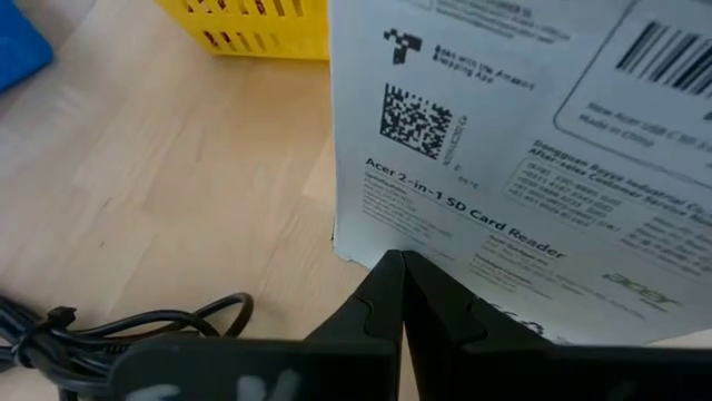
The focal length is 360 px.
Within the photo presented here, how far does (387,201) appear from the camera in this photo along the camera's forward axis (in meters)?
0.094

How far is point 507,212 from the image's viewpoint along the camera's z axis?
7.2 cm

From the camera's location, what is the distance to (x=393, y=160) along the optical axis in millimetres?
80

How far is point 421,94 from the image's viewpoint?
0.201 ft

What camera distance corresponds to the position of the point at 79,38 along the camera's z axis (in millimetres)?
177

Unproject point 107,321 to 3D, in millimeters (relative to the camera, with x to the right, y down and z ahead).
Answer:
(-93, 43, 131)

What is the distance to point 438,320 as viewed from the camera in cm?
6.7

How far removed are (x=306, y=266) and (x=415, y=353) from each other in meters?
0.062

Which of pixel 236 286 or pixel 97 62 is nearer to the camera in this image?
pixel 236 286

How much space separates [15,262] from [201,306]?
3.04 inches

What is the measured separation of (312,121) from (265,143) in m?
0.023

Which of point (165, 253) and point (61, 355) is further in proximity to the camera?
point (165, 253)

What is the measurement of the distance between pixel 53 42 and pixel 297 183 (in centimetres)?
14.6

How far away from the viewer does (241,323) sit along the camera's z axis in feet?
0.416

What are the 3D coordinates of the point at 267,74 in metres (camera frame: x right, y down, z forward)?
(-0.043, -0.061, 0.169)

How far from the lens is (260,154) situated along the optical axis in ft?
0.507

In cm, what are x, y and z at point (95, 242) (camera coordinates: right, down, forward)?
(-10.5, 1.5, 14.2)

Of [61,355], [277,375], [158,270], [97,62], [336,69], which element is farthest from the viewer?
[97,62]

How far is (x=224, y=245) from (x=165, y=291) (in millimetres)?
27

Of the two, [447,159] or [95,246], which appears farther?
[95,246]

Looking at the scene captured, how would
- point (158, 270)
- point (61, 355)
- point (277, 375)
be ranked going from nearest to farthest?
point (277, 375), point (61, 355), point (158, 270)

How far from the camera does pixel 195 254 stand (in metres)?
0.140

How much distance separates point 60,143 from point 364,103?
0.158 m
